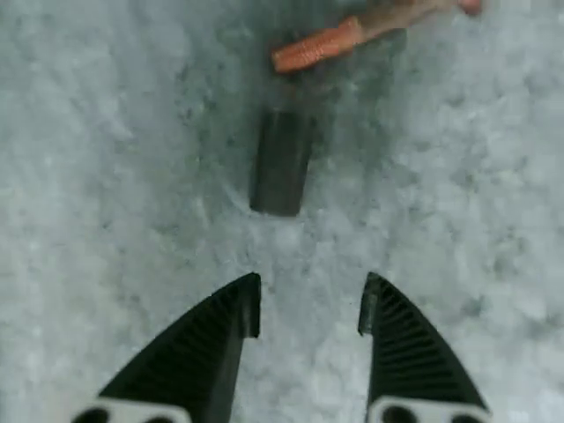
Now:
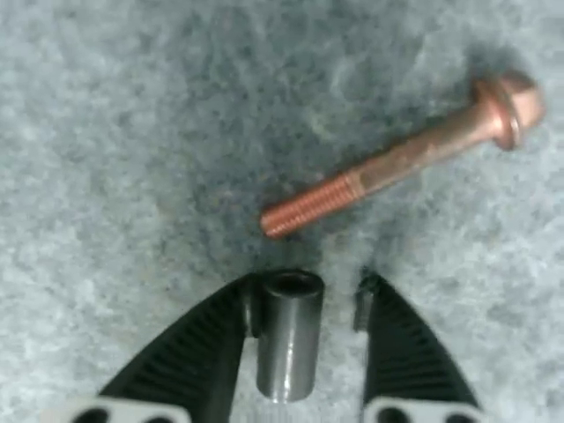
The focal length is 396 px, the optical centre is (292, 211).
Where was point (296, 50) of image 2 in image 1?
out of view
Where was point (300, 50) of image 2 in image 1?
out of view
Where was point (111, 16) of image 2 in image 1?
out of view
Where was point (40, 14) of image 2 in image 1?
out of view
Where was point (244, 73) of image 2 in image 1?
out of view
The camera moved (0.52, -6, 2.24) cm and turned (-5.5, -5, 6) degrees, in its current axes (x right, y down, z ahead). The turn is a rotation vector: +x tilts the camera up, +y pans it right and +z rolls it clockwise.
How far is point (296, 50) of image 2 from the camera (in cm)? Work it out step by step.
In image 1: out of view, so can't triangulate
Depth ≈ 9.7 cm
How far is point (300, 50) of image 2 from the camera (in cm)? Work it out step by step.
In image 1: out of view, so can't triangulate
Depth ≈ 9.7 cm
